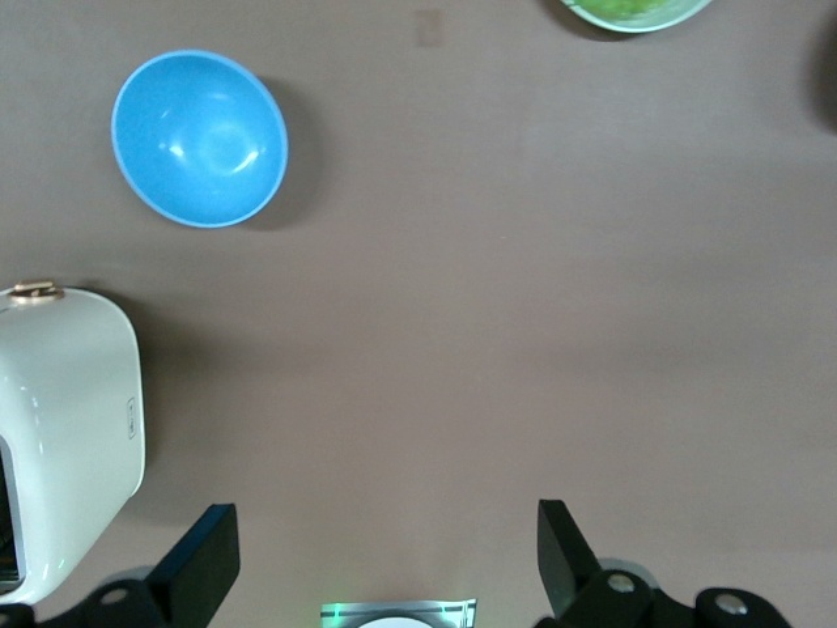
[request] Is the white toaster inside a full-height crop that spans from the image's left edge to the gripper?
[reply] yes
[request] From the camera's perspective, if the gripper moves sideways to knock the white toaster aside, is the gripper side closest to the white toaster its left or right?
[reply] left
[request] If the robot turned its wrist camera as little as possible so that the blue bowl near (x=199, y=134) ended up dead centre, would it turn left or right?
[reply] left
